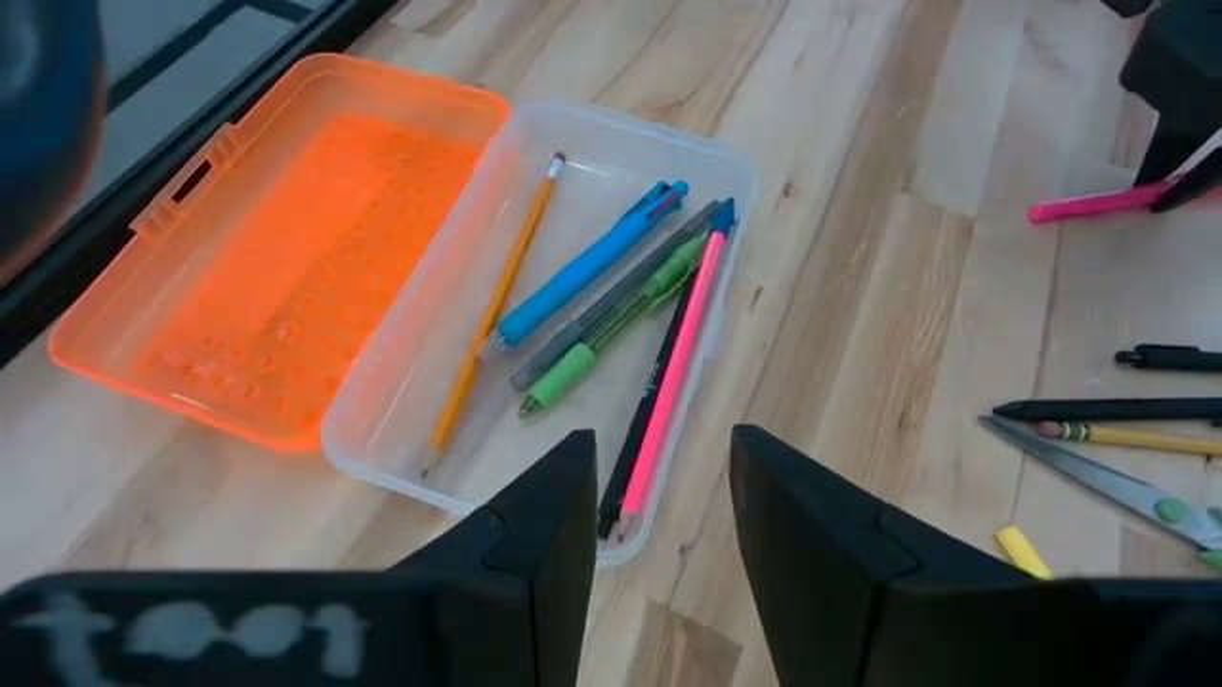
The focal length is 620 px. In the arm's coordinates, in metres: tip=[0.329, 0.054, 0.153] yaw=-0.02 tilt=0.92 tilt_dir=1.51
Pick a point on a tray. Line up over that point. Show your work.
Tray: pixel (455, 287)
Where the gripper would land: (624, 613)
Gap right in the picture ≈ -0.083 m
Gap up in the picture ≈ 0.145 m
Picture right, in the arm's axes = (cos(yaw), sin(yaw)) = (cos(-0.02), sin(-0.02)) = (1.000, -0.020)
Picture up, in the arm's axes = (-sin(yaw), cos(yaw)) = (0.020, 1.000)
Move = gap right · picture right + gap up · picture up = -0.083 · (1.000, -0.020) + 0.145 · (0.020, 1.000) = (-0.080, 0.147) m
Target = tip + move = (0.329, 0.054) + (-0.080, 0.147) = (0.249, 0.201) m
Length of the move = √((-0.080)² + 0.147²) = 0.167 m
Lined up already (within 0.02 m)? 0.167 ≥ 0.02, so no
